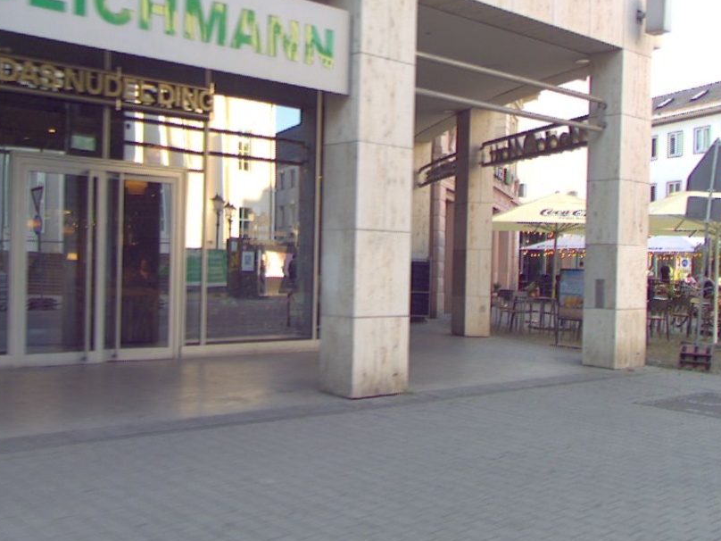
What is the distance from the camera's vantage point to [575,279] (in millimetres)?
15984

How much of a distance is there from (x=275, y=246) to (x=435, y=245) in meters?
10.8

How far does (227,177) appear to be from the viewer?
5307 cm

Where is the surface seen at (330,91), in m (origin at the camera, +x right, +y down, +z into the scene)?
(-0.33, -1.78, 9.21)

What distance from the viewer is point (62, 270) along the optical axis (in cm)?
2581

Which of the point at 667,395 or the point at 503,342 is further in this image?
the point at 503,342

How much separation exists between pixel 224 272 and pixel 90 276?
25191 millimetres

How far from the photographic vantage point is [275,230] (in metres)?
12.4

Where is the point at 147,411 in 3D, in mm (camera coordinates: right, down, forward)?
(-1855, 1172, 7528)

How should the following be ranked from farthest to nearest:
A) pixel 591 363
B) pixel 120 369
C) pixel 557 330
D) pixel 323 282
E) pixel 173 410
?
pixel 557 330
pixel 591 363
pixel 120 369
pixel 323 282
pixel 173 410

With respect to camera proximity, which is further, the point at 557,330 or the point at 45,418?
the point at 557,330

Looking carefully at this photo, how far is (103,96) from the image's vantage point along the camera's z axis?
10.4 metres

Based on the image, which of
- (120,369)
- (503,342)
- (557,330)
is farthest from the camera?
(557,330)

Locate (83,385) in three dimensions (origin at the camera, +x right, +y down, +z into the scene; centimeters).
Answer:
(-277, 111, 860)

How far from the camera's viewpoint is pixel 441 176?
74.7 ft

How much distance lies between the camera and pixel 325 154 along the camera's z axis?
30.1 ft

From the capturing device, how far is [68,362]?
1014 cm

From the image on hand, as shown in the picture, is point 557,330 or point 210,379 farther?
point 557,330

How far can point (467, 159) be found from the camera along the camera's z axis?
17.2 m

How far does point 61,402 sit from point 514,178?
30053mm

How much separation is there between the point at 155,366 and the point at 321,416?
3139 mm

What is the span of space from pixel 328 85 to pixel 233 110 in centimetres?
5205

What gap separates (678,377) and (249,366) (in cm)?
538
